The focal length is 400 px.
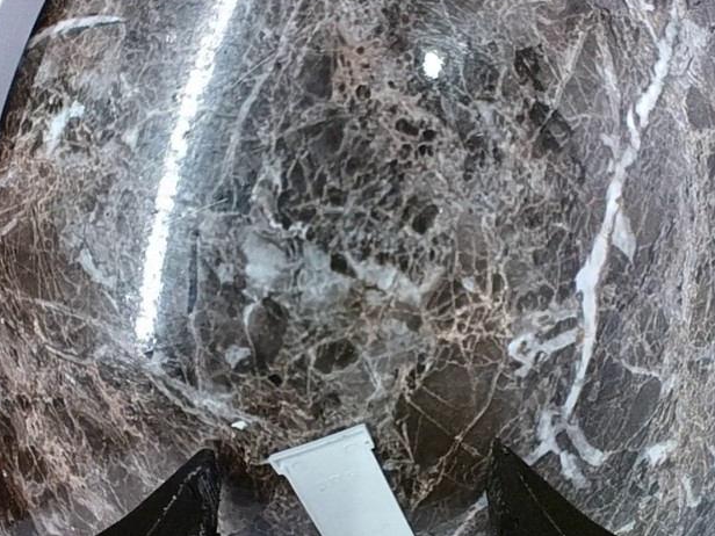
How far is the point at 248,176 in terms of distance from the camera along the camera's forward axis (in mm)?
93

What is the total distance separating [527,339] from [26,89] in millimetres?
172

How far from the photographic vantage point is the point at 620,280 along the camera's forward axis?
0.094 metres

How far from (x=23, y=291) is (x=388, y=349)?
4.42 inches

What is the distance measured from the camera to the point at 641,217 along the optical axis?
9.3 centimetres

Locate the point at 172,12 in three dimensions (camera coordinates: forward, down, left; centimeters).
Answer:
(9.0, -7.4, 5.3)

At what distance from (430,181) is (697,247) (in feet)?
0.296

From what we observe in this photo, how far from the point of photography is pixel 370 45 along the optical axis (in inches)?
3.59

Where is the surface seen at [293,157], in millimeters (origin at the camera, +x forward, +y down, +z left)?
(92, -27, 15)

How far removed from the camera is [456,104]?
0.092 m

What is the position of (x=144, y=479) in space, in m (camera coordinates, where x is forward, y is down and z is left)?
(0.096, 0.064, 0.064)

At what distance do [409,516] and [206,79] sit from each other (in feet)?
0.432

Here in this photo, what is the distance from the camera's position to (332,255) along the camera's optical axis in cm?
9.3

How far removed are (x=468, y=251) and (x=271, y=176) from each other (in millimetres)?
51

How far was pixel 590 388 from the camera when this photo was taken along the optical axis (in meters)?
0.095

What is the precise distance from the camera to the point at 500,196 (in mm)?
93

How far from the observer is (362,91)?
92 mm

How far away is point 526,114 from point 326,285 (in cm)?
6.8
